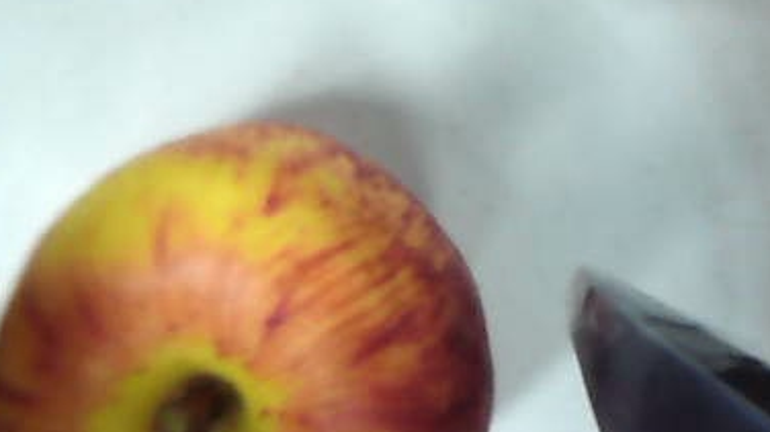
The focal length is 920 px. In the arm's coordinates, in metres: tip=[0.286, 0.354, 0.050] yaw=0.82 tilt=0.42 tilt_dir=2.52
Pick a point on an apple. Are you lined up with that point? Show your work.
Apple: pixel (240, 349)
Going straight down, the gripper lands at: (286, 294)
Offset right in the image ≈ -0.004 m
Offset up in the image ≈ -0.002 m
Image right, in the arm's axes = (cos(yaw), sin(yaw)) = (cos(0.82), sin(0.82)) = (0.682, 0.731)
Image up, in the arm's axes = (-sin(yaw), cos(yaw)) = (-0.731, 0.682)
Move = offset right × image right + offset up × image up = -0.004 × (0.682, 0.731) + (-0.002) × (-0.731, 0.682) = (-0.001, -0.004) m
Target = tip + move = (0.286, 0.354) + (-0.001, -0.004) = (0.285, 0.350) m
Length of the move = √((-0.001)² + (-0.004)²) = 0.004 m
Lined up (within 0.02 m)? 0.004 < 0.02, so yes
